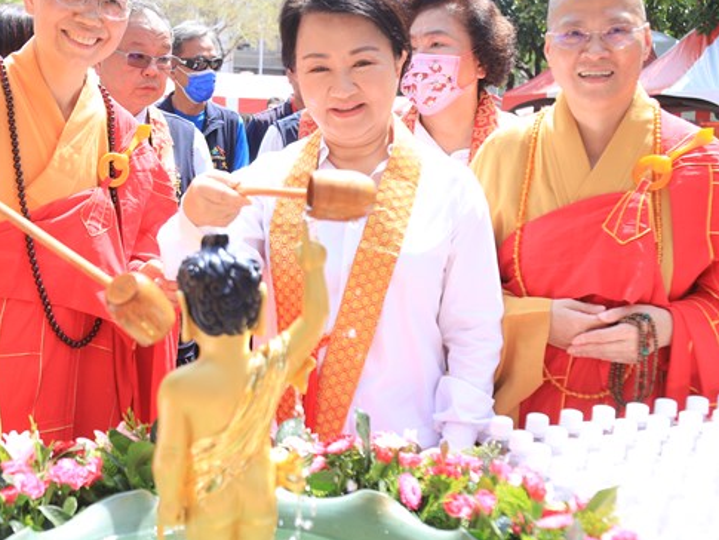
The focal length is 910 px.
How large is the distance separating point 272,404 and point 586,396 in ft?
5.21

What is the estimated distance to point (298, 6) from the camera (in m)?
2.02

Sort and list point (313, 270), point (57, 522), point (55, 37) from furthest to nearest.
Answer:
point (55, 37), point (57, 522), point (313, 270)

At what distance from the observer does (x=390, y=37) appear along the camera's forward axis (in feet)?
6.66

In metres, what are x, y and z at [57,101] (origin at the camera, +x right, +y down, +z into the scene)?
(-0.82, -0.46, 2.39)

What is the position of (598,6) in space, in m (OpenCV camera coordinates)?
(0.61, -0.68, 2.43)

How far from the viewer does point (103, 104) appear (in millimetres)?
2497

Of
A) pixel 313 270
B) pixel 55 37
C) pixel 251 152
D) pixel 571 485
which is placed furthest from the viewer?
pixel 251 152

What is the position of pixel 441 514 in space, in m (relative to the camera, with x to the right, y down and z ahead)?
(0.13, 0.41, 1.60)

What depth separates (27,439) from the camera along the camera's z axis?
1.66 meters

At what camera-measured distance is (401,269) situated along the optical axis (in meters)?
2.12

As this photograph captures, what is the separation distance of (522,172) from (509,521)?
1.35m

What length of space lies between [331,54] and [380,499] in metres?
0.97

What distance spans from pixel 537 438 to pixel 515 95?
2000cm

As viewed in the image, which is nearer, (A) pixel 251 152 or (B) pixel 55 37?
(B) pixel 55 37

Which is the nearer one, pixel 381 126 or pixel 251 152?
pixel 381 126

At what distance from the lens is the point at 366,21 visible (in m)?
1.97

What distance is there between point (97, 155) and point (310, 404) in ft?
2.98

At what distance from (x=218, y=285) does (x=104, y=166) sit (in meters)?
1.51

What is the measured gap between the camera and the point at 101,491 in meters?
1.62

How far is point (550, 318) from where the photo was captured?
7.90 feet

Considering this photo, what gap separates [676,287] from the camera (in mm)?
2541
